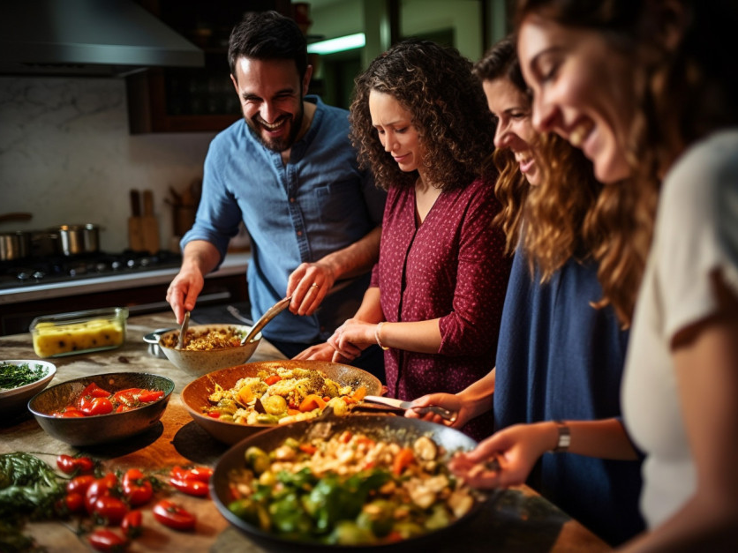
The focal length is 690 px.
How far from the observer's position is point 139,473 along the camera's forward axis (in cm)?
133

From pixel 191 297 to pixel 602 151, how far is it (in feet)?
5.51

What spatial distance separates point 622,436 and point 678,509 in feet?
1.35

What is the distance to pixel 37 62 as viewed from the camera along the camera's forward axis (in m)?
3.47

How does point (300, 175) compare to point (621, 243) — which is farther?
point (300, 175)

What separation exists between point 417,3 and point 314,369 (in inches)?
189

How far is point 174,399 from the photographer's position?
6.15 feet

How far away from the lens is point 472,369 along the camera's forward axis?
1918mm

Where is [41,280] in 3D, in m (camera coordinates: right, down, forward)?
(-1.74, 0.02, 3.65)

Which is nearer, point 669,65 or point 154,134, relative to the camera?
point 669,65

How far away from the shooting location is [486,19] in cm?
544

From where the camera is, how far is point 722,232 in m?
0.69

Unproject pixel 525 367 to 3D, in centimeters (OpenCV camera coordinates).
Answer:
(36, 21, 157)

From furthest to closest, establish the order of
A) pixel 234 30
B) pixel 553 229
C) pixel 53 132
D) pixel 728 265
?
pixel 53 132 → pixel 234 30 → pixel 553 229 → pixel 728 265

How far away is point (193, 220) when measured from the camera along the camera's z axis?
4630 millimetres

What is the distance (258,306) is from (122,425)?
1396mm

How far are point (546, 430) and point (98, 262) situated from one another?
137 inches

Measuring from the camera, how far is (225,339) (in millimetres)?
2157

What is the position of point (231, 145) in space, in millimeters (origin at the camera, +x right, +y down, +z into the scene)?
(-541, -518, 2712)

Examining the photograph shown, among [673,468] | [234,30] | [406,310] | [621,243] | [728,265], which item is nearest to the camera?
[728,265]

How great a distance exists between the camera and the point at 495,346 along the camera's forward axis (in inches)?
74.8

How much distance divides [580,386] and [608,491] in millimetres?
219

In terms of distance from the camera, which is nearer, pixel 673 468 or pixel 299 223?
pixel 673 468
